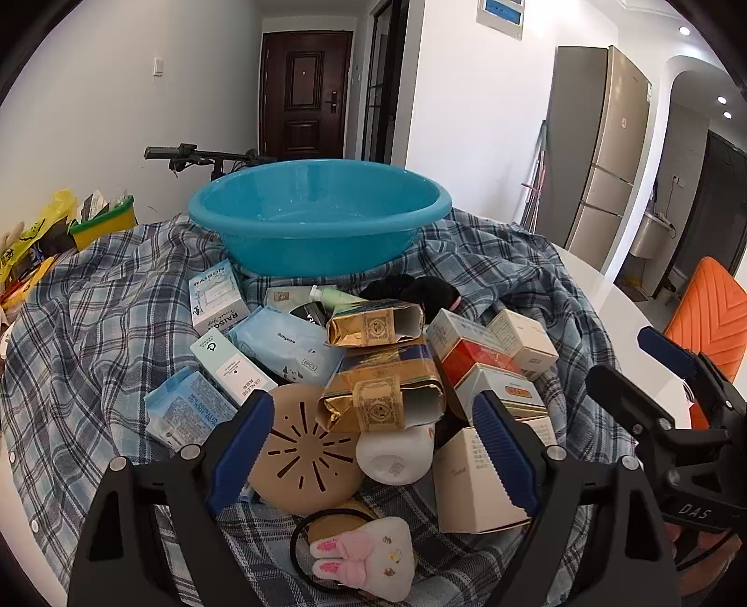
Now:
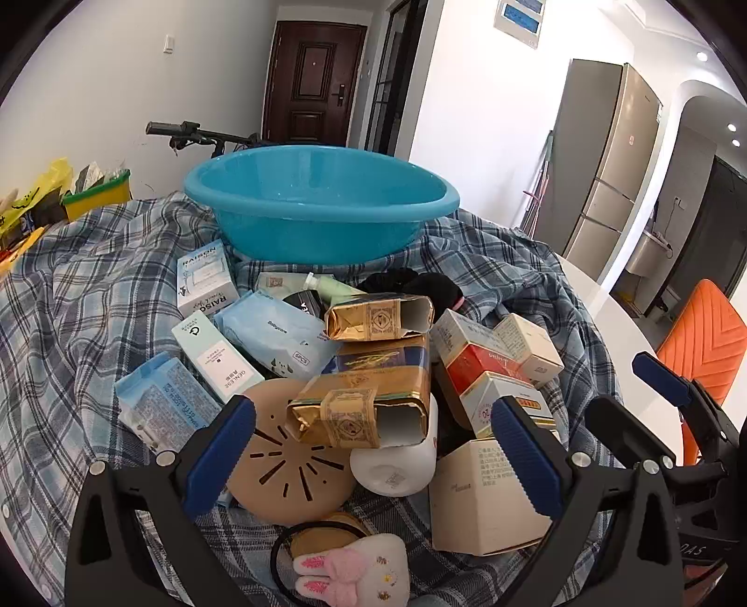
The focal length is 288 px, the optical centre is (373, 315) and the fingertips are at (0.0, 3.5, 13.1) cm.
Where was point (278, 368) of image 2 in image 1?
[290, 375]
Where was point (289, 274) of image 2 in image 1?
[294, 287]
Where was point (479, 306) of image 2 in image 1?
[475, 304]
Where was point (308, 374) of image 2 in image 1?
[317, 378]
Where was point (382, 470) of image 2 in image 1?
[383, 460]
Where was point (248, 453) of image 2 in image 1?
[266, 450]
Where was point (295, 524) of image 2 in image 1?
[311, 513]
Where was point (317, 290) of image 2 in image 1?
[321, 301]
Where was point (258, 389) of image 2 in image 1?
[272, 394]
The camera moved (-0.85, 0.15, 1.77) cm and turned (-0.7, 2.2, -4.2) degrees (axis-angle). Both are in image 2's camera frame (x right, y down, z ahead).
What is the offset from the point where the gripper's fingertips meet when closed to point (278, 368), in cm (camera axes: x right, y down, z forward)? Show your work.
Match in image 1: (290, 375)
Lens distortion: small
Without the rotation = (290, 375) rotated by (0.7, -2.2, 4.2) degrees = (274, 365)
Parallax in x = 274 - 278 = -4 px, too small to triangulate
Estimated depth ~ 16.9 cm
Right of the camera ~ -5.9 cm
Down from the camera ~ 3.3 cm
From the fingertips = (right, down, depth) - fingertips = (-5.9, 3.3, 16.9) - (0.0, 3.5, 13.1) = (-5.9, -0.2, 3.8) cm
If I closed now, would that point be between the fingertips? no
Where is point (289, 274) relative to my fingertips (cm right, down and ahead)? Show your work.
Match in image 1: (294, 287)
Lens distortion: small
Without the rotation = (294, 287) rotated by (0.7, -2.2, 4.2) degrees = (284, 277)
Parallax in x = 284 - 289 = -5 px, too small to triangulate
Estimated depth ~ 26.6 cm
Right of the camera ~ -8.1 cm
Down from the camera ~ -3.9 cm
From the fingertips = (right, down, depth) - fingertips = (-8.1, -3.9, 26.6) - (0.0, 3.5, 13.1) = (-8.1, -7.4, 13.5) cm
If I closed now, would that point be between the fingertips? no
